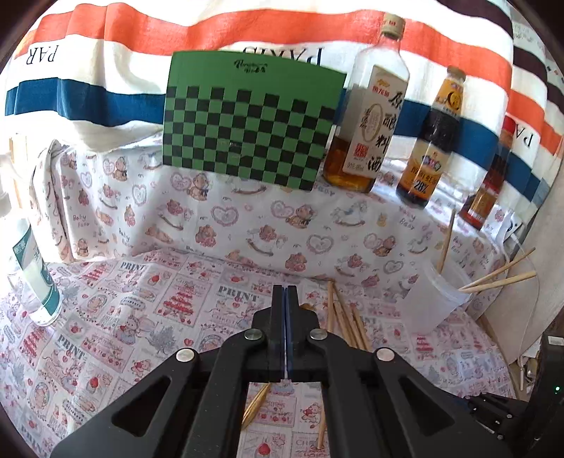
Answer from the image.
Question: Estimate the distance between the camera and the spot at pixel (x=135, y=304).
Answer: 212 mm

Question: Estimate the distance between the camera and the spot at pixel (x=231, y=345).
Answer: 72 mm

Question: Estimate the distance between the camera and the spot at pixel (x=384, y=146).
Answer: 232 mm

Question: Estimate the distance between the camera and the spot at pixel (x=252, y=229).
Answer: 284 mm

